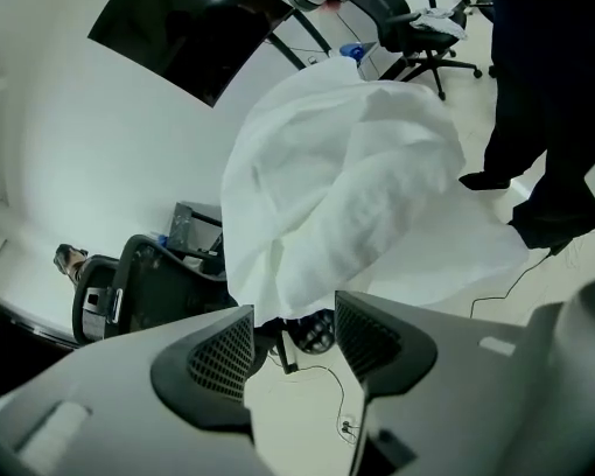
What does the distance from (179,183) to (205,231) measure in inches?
21.72

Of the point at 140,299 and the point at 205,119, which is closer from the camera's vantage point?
the point at 140,299

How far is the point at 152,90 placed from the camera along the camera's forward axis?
66.2cm

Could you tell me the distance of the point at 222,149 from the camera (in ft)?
3.762

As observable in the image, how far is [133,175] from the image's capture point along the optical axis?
0.996 metres

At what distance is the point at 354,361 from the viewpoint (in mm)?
84

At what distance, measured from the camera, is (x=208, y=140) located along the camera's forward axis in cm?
105.6

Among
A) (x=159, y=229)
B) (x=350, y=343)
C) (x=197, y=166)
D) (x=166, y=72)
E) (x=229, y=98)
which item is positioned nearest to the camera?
(x=350, y=343)

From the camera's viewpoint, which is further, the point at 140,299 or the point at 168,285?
the point at 168,285

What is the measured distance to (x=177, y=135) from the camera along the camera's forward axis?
0.946m

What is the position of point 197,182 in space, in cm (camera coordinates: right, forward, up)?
(-81.6, 126.3, 43.3)

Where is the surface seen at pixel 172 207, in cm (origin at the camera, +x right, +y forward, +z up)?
(-110.0, 132.7, 24.1)

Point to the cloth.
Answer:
(349, 180)

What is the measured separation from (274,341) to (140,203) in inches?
58.78

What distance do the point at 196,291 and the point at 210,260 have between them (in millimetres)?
680

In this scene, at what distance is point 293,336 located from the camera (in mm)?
949

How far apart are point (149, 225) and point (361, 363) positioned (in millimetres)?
1919

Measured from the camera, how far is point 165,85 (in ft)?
2.220
